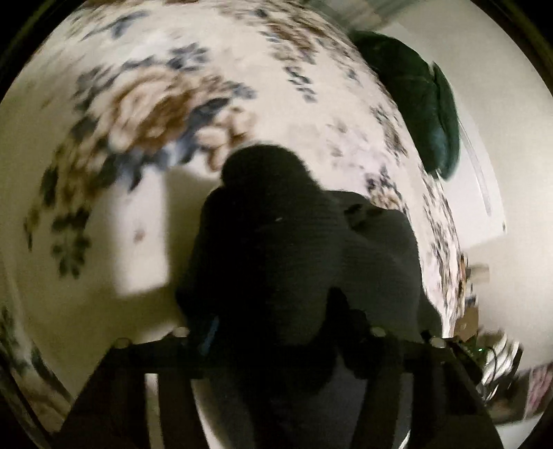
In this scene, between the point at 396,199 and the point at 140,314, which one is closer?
the point at 140,314

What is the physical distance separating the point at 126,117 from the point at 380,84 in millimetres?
916

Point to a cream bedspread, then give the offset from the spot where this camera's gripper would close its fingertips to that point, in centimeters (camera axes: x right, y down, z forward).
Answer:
(145, 114), offset (-9.7, -12.2, -1.7)

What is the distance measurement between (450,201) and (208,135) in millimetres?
1534

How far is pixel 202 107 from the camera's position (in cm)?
14.4

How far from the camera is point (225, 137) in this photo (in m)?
0.152

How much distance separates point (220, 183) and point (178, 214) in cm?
3.8

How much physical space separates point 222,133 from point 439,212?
864 millimetres

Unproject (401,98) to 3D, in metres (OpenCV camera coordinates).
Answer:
(0.516, -0.572, 0.643)

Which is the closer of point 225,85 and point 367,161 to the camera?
point 225,85

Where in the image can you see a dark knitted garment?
[294,263]

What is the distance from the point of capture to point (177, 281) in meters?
0.113

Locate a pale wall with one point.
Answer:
[501,138]

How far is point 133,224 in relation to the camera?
10.2 centimetres

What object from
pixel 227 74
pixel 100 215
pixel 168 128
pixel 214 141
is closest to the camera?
pixel 100 215

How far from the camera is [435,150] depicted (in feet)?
2.115

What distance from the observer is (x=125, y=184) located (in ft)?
0.332

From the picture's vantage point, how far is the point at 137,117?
10.9 centimetres

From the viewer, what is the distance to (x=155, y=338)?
0.096 meters

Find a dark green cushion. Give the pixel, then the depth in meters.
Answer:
(425, 100), 0.605 meters

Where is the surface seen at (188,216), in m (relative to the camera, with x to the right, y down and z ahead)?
(-0.057, -0.011, 0.125)
